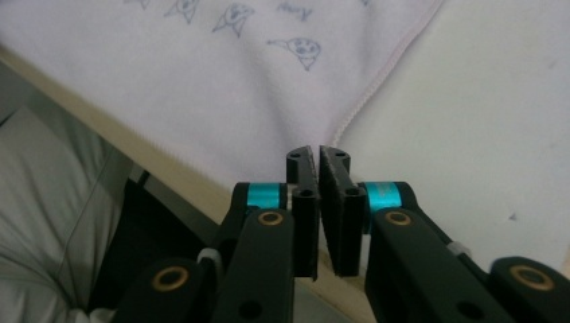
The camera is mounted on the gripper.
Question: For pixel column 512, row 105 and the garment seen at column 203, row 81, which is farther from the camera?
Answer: The garment seen at column 203, row 81.

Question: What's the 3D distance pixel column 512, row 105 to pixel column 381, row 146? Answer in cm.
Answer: 6 centimeters.

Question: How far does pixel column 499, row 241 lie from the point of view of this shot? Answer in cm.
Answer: 10 centimeters.

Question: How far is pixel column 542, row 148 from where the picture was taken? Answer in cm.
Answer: 12 centimeters.

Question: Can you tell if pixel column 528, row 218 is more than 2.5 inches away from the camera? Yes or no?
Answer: Yes.

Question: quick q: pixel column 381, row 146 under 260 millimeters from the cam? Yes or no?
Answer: Yes.

